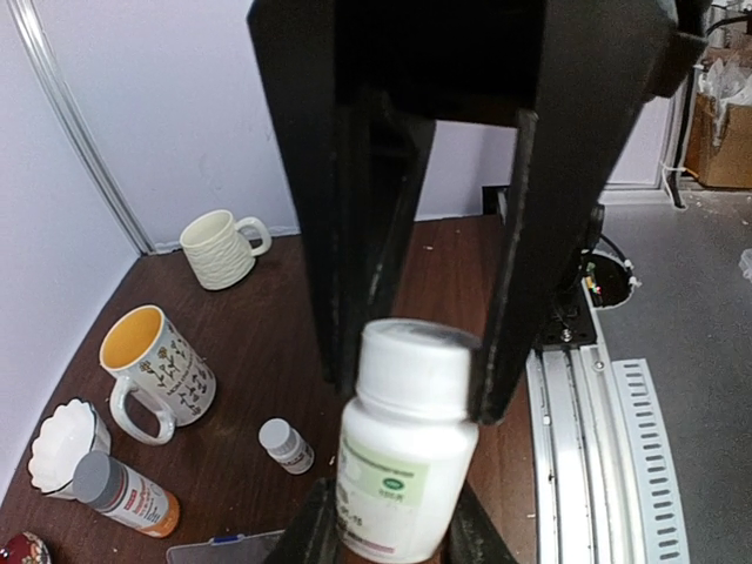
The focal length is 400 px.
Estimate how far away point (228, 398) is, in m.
0.418
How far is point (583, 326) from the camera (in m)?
0.385
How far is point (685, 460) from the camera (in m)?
0.261
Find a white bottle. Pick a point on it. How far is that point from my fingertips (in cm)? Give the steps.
Where the fingertips would meet: at (392, 498), depth ≈ 9.3 cm
White bottle: at (405, 458), depth ≈ 6.6 cm
Ahead = object depth − fingertip depth = 6.6 − 9.3 = -2.7 cm
Right of the fingertips ≈ 0.2 cm
Down from the fingertips ≈ -2.4 cm
Straight-line distance = √(ahead² + right² + down²) = √((-2.7)² + 0.2² + (-2.4)²) = 3.6 cm
